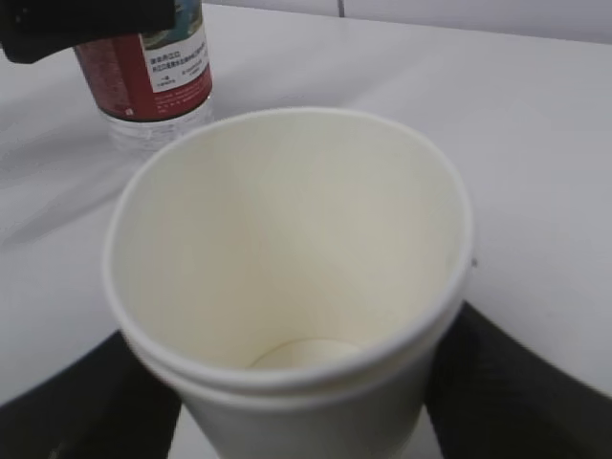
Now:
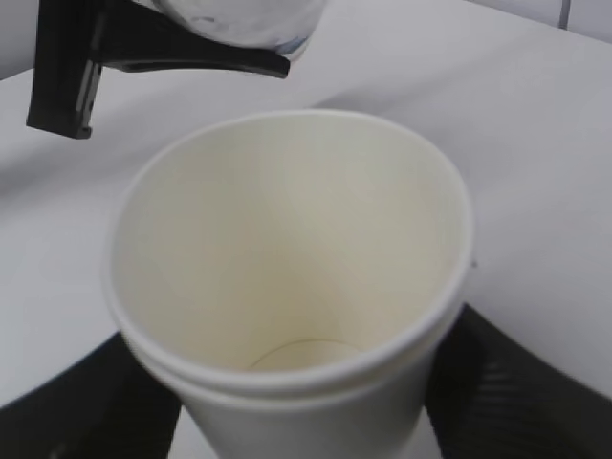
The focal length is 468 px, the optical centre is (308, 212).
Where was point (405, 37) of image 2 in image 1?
[222, 37]
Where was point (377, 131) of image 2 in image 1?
moved
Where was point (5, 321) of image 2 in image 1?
out of view
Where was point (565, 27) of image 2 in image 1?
[344, 18]
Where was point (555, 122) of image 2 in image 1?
[338, 69]
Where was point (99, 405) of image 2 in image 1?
on the gripper
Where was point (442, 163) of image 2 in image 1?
moved
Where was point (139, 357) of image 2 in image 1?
on the gripper
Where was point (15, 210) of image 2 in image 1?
out of view
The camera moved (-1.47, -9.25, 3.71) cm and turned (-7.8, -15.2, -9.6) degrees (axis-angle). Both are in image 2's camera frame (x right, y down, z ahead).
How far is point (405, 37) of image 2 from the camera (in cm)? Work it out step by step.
Same point in image 1: (222, 37)
Lens distortion: small
Without the rotation = (222, 37) rotated by (7.8, 15.2, 9.6) degrees = (383, -41)
Shift in y = -41 - 37 = -78 px
Pixels from centre = -41 - 212 = -253 px
Depth = (focal length · move down - pixels from centre · move ahead) / shift = (468 · (-9.25) - (-253) · 3.71) / (-78) = (-4329 - (-938.63)) / (-78) = -3390.37 / (-78) = 43.5 cm
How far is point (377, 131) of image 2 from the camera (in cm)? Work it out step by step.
Same point in image 1: it moved, so can't triangulate
Depth by eye ≈ 11.1 cm
